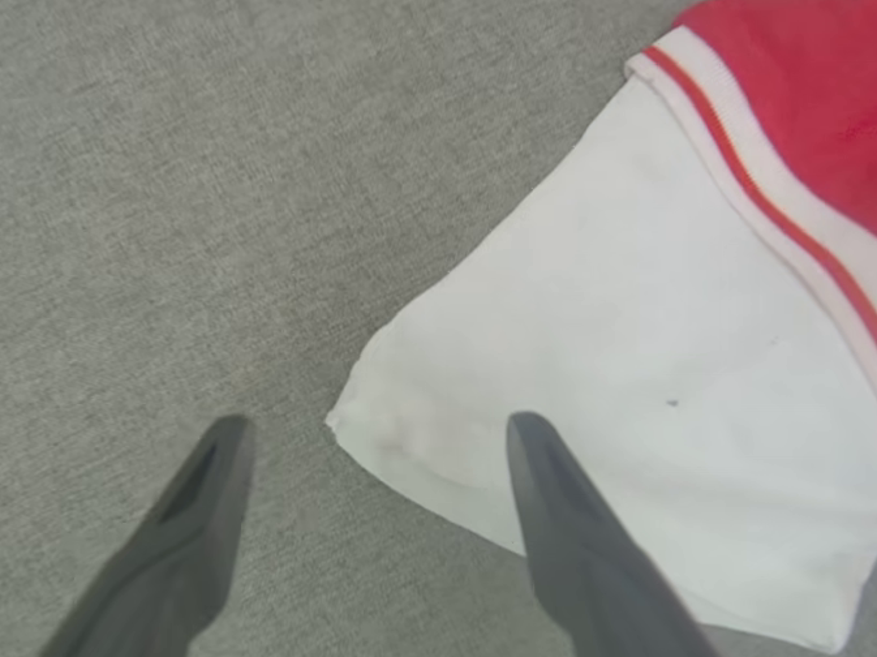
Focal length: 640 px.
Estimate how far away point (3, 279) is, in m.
0.166
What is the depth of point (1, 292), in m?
0.166
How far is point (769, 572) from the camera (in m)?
0.154
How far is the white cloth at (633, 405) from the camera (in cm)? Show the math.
Real size ≈ 13.1 cm
Endpoints: (477, 249), (852, 624)
Size in the image = sqrt((852 - 477)^2 + (624 - 249)^2) = 530 px
Depth = focal length * real size / size in the image = 640 * 13.1 / 530 = 15.8 cm
